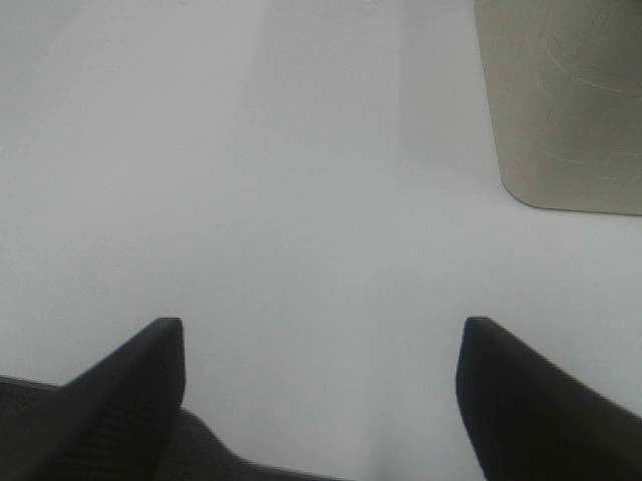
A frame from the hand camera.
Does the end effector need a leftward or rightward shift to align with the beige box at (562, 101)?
right
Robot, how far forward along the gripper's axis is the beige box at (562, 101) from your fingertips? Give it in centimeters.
23.3
